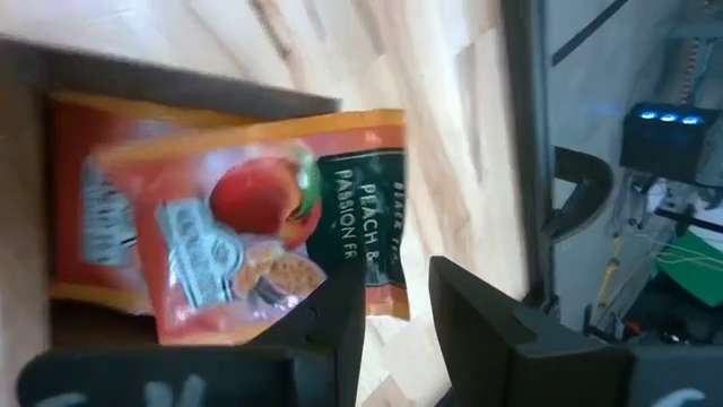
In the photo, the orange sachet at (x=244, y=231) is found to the left of the gripper.
